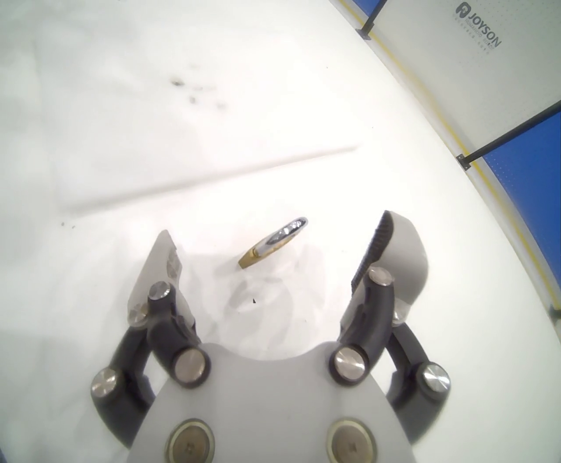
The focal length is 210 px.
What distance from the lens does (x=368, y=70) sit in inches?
14.47

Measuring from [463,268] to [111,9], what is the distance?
1.736 ft

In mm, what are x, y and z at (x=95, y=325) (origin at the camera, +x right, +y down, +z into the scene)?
(-114, 66, 123)

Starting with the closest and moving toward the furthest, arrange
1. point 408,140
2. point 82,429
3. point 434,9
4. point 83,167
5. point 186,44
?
point 82,429 < point 83,167 < point 186,44 < point 408,140 < point 434,9

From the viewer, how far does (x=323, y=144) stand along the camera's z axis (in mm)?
252

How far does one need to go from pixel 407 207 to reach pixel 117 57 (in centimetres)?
36.2

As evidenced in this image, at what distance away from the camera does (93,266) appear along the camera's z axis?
5.23 inches

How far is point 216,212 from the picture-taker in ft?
0.574

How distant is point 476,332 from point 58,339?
398 millimetres

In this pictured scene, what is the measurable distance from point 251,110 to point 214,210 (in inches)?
4.83

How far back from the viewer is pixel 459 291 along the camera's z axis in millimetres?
252

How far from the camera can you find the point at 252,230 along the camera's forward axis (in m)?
0.182

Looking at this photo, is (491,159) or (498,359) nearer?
(498,359)

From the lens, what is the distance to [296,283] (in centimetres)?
18.1

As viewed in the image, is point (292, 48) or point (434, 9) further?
point (434, 9)

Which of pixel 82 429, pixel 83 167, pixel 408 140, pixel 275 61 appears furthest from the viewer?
pixel 408 140

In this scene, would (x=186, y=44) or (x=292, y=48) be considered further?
(x=292, y=48)

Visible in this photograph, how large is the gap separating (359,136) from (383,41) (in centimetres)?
223.0

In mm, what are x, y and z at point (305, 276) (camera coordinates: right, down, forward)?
(23, 49, 186)

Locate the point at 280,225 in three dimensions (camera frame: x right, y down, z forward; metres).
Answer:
(0.001, 0.005, 0.193)

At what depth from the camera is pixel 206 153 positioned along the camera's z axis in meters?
0.188

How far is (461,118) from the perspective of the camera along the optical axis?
5.134 feet

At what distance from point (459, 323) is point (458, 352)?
0.103ft
